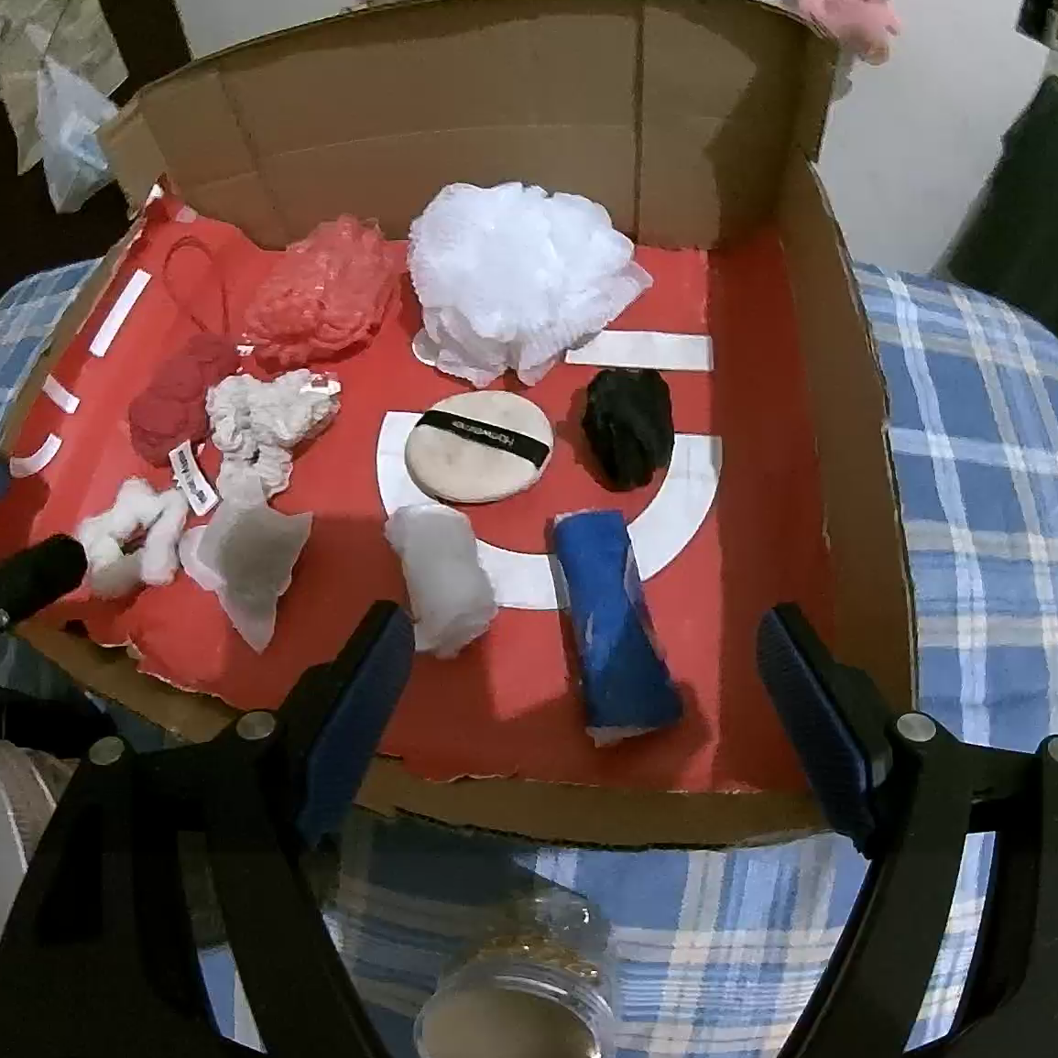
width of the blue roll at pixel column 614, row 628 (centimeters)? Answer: 2.5 cm
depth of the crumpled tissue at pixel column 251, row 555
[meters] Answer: Close to 0.175 m.
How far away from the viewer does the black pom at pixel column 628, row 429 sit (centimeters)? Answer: It's about 18.2 cm away.
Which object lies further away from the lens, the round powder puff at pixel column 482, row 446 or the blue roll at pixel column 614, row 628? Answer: The round powder puff is the farther one.
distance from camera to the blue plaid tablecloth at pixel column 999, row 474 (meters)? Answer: Roughly 0.206 m.
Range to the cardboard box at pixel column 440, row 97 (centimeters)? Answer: Approximately 21.5 cm.
